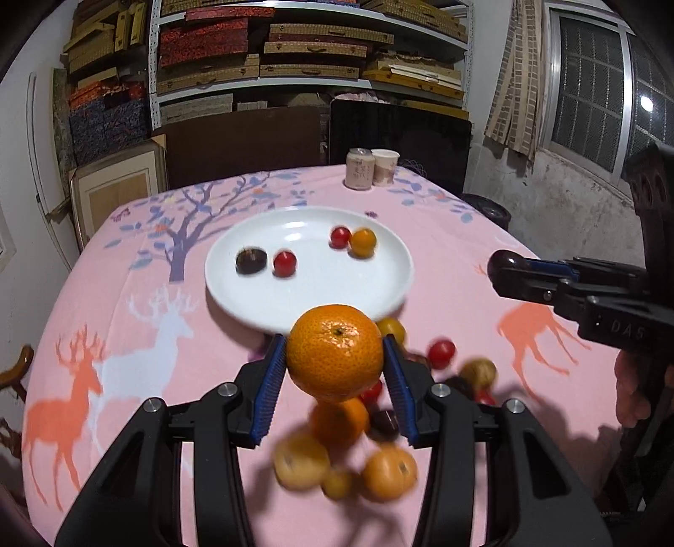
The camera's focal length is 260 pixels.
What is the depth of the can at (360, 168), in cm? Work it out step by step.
Real size ≈ 6.5 cm
Edges: (345, 167), (374, 170)
Size in the image = √((374 − 345)² + (170 − 167)²) = 29 px
Depth = focal length × real size / size in the image = 260 × 6.5 / 29 = 58.3 cm
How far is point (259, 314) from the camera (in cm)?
26.6
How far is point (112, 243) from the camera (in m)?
0.362
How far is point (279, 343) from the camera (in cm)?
10.8
